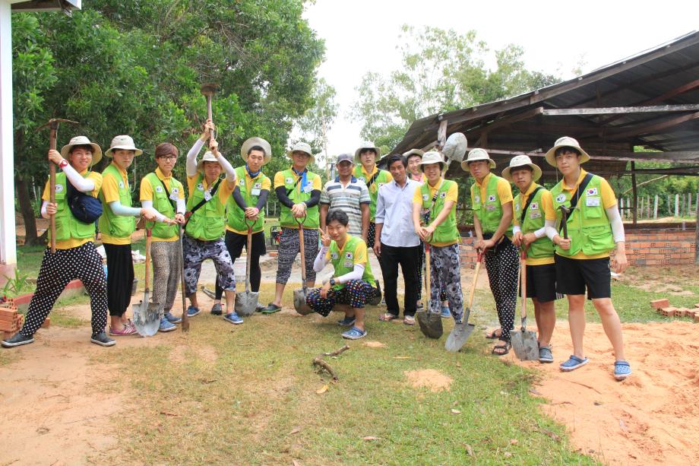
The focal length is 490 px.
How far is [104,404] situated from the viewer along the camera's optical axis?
10.2ft

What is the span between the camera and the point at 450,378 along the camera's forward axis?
3811mm

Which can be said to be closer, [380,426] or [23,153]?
[380,426]

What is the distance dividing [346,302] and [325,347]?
2.08 ft

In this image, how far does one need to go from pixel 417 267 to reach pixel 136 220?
3089 mm

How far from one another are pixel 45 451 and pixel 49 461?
11 centimetres

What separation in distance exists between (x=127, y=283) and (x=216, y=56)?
11.7 meters

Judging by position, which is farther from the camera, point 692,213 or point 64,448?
point 692,213

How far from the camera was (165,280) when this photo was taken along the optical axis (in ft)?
16.2

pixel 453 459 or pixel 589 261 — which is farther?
pixel 589 261

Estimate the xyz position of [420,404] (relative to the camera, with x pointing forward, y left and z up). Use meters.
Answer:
(3.32, -0.48, -1.15)

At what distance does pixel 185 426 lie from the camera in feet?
9.52

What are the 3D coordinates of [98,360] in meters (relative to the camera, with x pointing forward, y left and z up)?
(3.95, 2.00, -1.02)

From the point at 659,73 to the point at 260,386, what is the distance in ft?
33.6

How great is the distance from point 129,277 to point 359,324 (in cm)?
224

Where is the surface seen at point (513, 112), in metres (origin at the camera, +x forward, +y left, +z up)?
(10.17, -3.38, 2.47)

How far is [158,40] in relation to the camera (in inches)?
510

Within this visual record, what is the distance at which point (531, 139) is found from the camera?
39.7 ft

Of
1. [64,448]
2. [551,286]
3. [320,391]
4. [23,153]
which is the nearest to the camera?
[64,448]

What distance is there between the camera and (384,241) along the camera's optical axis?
551cm

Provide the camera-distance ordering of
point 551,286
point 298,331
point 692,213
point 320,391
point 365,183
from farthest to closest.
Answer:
point 692,213, point 365,183, point 298,331, point 551,286, point 320,391

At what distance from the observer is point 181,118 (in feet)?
38.3

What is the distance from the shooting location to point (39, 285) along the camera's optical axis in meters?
4.16
